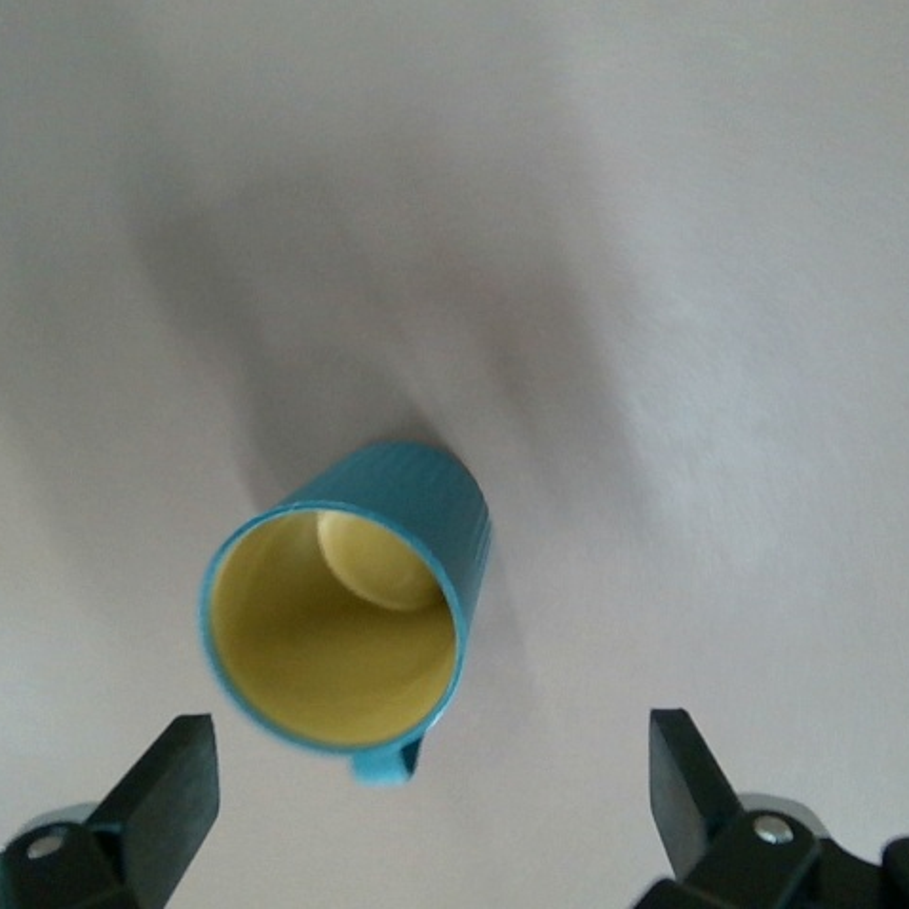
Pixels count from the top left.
Lining my fingers up with the cup at 339,599 takes a sideways move of 4.5 cm left.
Only counting the approach direction, the cup at 339,599 is forward of the fingertip plane by 13.0 cm.
